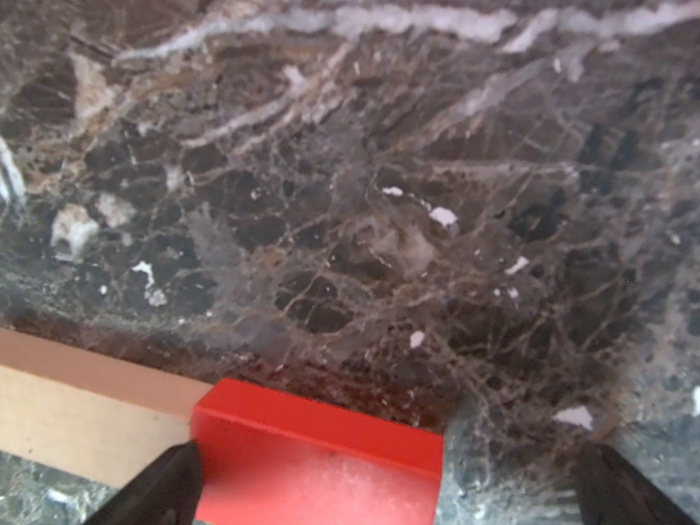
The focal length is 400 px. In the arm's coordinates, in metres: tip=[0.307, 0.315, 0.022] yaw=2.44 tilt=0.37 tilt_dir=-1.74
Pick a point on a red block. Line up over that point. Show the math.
Red block: pixel (320, 480)
Where the gripper would land: (387, 464)
Error right in the picture ≈ -0.014 m
Error up in the picture ≈ -0.002 m
Picture right, in the arm's axes = (cos(yaw), sin(yaw)) = (cos(2.44), sin(2.44)) = (-0.764, 0.645)
Picture up, in the arm's axes = (-sin(yaw), cos(yaw)) = (-0.645, -0.764)
Move = error right · picture right + error up · picture up = -0.014 · (-0.764, 0.645) + (-0.002) · (-0.645, -0.764) = (0.012, -0.008) m
Goal = tip + move = (0.307, 0.315) + (0.012, -0.008) = (0.319, 0.307) m
Length of the move = √(0.012² + (-0.008)²) = 0.014 m
Lined up already (within 0.02 m)? 0.014 < 0.02, so yes
